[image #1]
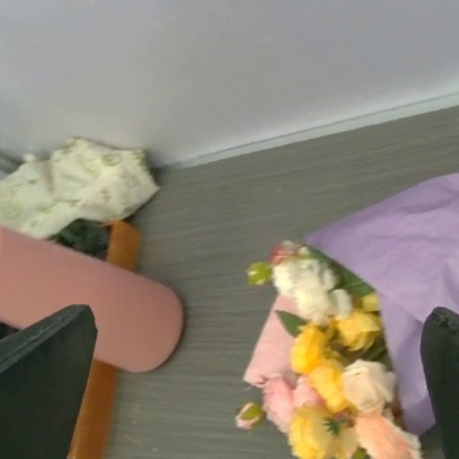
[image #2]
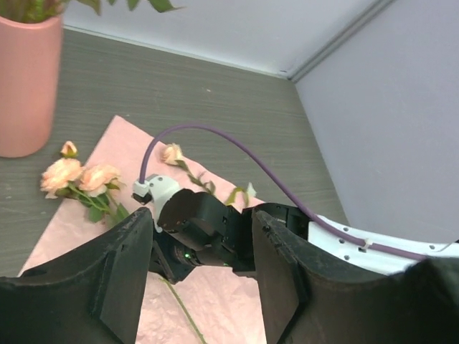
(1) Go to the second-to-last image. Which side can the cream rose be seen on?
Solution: Right.
